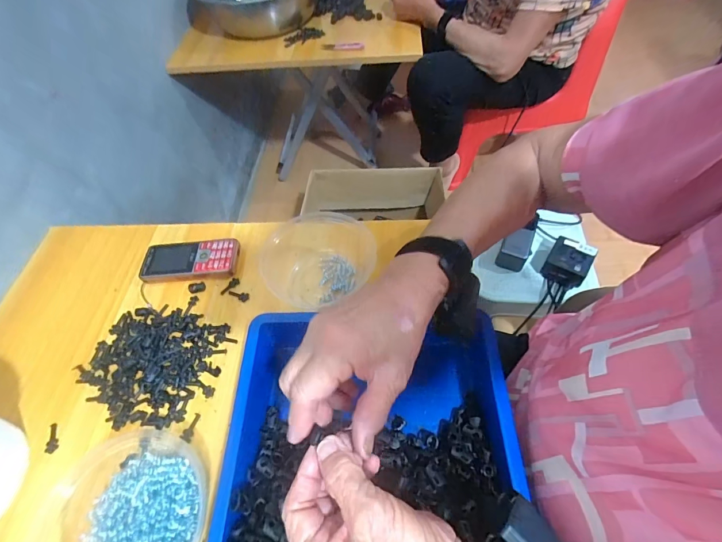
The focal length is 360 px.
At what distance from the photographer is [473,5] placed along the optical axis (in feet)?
2.937

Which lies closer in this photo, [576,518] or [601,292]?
[576,518]

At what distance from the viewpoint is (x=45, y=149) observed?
0.561 metres

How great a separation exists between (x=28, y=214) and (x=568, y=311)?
2.525 ft

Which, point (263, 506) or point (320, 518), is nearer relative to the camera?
point (320, 518)

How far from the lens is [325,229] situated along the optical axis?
0.507 metres

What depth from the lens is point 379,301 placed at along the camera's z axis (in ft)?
0.903

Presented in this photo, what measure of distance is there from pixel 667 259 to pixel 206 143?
1092 millimetres

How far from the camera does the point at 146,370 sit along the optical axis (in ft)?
1.358

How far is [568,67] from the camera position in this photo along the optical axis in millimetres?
902

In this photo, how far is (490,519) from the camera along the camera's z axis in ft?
0.941

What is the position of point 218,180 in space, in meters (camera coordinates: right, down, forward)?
(-0.444, -0.281, 1.122)

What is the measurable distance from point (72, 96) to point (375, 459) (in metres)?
0.756

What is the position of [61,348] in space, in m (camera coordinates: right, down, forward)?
(-0.372, 0.097, 0.449)

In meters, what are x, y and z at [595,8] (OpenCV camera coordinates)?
(0.508, -0.569, 0.783)

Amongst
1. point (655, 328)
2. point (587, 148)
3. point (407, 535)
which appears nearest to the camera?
point (407, 535)

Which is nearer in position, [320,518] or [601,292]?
[320,518]

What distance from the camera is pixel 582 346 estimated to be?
0.293 metres

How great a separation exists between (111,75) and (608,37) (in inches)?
44.59

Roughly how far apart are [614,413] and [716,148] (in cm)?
17.3

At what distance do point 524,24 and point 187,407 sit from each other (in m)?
0.861

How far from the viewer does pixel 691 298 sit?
0.225 m

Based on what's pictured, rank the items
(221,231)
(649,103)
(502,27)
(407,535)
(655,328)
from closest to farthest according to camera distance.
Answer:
(407,535) → (655,328) → (649,103) → (221,231) → (502,27)
